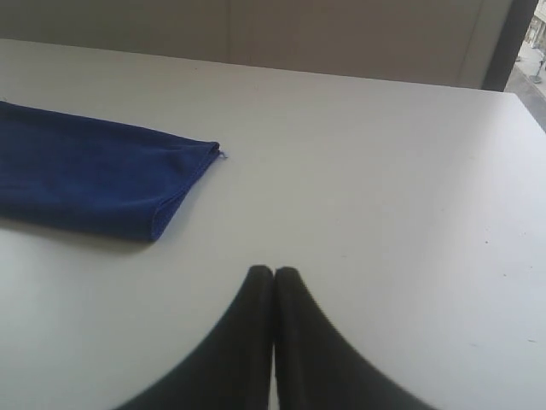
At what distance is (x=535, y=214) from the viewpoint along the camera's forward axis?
0.41 meters

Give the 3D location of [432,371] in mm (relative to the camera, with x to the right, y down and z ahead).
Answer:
(103, 118, 271)

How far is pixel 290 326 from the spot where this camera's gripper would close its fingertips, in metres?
0.04

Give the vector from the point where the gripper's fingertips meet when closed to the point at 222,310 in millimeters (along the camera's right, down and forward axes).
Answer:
(-35, 57, 183)

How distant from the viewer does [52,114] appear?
0.50m

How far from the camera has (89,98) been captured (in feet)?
1.92

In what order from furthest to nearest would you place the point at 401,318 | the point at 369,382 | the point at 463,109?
the point at 463,109 > the point at 401,318 > the point at 369,382

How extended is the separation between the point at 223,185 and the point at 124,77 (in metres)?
0.34

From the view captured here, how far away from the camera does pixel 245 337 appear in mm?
80

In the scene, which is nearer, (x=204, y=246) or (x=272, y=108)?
(x=204, y=246)

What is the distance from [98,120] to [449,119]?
456 millimetres

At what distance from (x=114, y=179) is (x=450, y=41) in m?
0.73

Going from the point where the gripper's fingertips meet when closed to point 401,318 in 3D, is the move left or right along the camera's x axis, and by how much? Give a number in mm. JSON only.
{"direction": "right", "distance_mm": 93}

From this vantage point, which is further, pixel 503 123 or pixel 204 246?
pixel 503 123

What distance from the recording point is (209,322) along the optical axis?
0.964ft

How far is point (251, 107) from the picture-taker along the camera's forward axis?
58.9cm

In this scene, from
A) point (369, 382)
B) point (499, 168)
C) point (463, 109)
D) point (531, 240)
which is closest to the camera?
point (369, 382)

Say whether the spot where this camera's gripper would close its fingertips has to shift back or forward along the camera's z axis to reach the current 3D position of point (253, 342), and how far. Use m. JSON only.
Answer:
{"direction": "back", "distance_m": 0.042}

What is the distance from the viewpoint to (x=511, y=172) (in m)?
0.48

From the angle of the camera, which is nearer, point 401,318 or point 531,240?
point 401,318

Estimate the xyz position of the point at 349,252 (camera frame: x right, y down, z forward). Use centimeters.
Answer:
(6.6, 5.6, 35.7)

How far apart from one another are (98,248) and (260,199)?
0.498 ft

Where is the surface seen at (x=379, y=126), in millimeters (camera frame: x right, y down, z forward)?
(142, -79, 557)

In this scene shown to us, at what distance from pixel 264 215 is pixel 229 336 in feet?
1.03

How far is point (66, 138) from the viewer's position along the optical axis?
0.47 meters

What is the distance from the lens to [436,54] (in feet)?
2.84

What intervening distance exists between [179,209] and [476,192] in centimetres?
30.3
